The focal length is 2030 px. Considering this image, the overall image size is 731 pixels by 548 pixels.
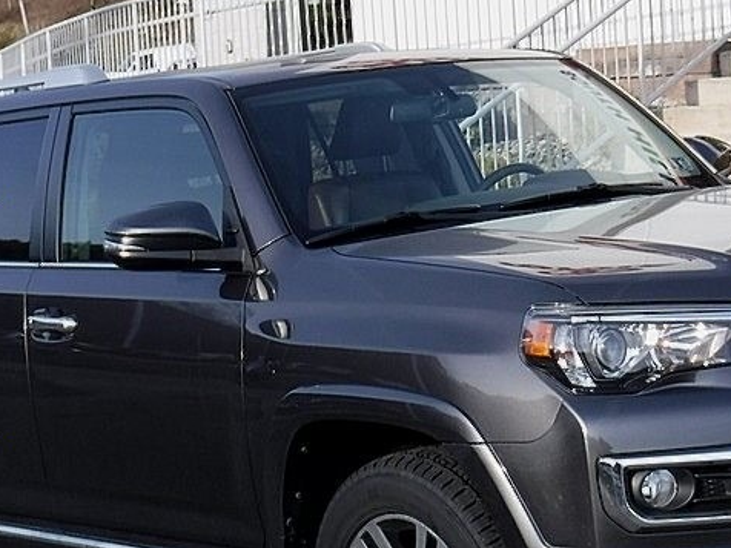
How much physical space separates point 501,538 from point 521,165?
1636 millimetres

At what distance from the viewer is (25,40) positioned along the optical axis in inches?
1165

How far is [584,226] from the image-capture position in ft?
18.2

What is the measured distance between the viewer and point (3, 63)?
2987 cm

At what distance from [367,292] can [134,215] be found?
2.75ft

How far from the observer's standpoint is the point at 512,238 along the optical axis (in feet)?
17.8

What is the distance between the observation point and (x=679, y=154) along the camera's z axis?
6.64 m

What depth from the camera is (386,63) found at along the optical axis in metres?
6.34

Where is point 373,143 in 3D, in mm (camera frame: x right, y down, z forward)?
(25, -385, 5983)

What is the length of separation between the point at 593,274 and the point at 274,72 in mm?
1696

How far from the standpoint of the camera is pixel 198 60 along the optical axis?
24377 millimetres

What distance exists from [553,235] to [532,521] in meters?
0.95

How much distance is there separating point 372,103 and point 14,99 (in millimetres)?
1449

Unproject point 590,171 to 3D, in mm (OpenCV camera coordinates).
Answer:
(694, -317, 6234)

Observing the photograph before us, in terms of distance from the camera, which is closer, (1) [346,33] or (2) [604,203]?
(2) [604,203]

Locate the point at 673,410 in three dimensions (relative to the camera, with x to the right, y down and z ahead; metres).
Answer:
(0.71, 0.32, 4.65)

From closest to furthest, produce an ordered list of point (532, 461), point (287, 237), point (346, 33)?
point (532, 461), point (287, 237), point (346, 33)

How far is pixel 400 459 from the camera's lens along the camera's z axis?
16.8 feet

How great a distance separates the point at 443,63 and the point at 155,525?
169 centimetres

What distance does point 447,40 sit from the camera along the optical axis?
20.9 m

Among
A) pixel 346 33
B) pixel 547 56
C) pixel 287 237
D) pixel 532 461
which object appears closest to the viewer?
pixel 532 461

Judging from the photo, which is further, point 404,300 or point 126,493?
point 126,493
